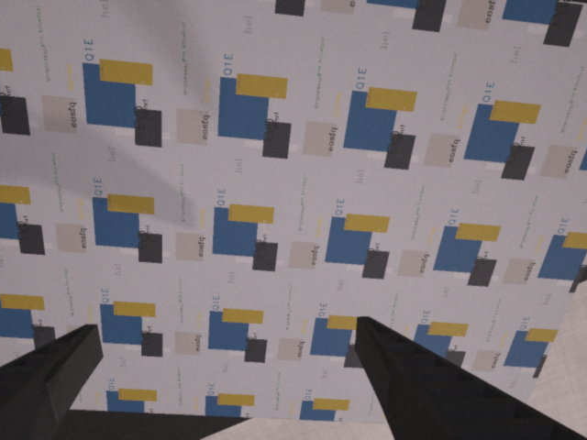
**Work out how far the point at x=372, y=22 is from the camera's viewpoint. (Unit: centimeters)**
11.7 centimeters

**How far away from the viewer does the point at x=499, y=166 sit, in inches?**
5.5 inches

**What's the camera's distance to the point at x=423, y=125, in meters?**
0.130 meters

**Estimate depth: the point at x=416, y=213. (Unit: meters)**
0.141 meters

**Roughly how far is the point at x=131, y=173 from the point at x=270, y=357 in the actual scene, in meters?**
0.112 meters

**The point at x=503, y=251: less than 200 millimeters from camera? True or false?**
true

